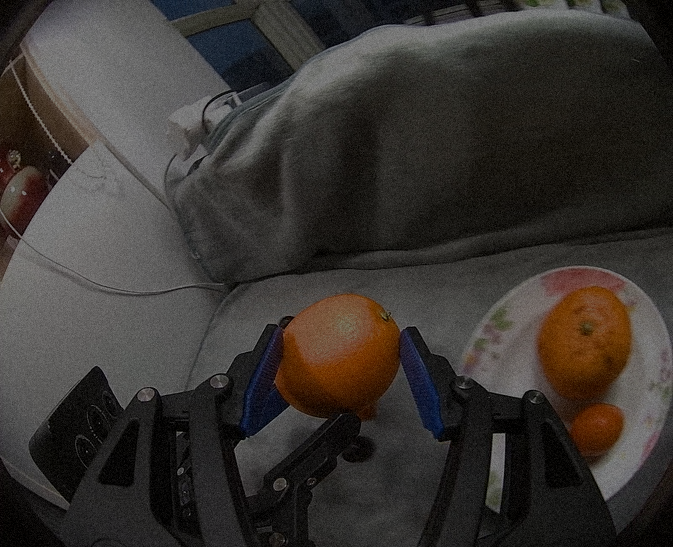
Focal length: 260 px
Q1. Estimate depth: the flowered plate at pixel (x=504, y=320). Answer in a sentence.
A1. The estimated depth of the flowered plate at pixel (x=504, y=320) from the camera is 6.1 in.

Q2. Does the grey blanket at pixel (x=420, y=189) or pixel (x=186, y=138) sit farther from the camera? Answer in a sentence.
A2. Of the pair the grey blanket at pixel (x=420, y=189) and pixel (x=186, y=138), the one farther out is pixel (x=186, y=138).

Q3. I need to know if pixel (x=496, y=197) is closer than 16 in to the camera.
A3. yes

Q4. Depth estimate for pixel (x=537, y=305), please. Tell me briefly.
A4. Looking through the camera, pixel (x=537, y=305) is about 5.8 in away.

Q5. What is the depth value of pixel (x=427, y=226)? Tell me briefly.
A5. The depth of pixel (x=427, y=226) is 9.2 in.

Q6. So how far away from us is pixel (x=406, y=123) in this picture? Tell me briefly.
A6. Pixel (x=406, y=123) is at a depth of 6.2 in.

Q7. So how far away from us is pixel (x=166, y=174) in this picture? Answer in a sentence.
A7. In this image, the depth of pixel (x=166, y=174) is roughly 14.0 in.

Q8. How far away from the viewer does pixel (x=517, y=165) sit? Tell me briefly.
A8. Pixel (x=517, y=165) is at a depth of 5.6 in.

